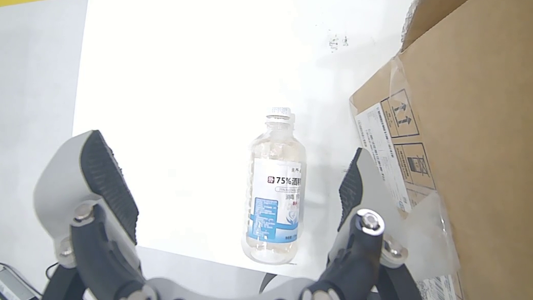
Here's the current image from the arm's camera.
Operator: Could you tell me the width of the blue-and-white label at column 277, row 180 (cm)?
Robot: About 5.4 cm
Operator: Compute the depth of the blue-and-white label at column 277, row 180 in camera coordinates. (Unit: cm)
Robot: About 26.9 cm
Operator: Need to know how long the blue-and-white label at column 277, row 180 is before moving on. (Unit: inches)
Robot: About 3.5 in
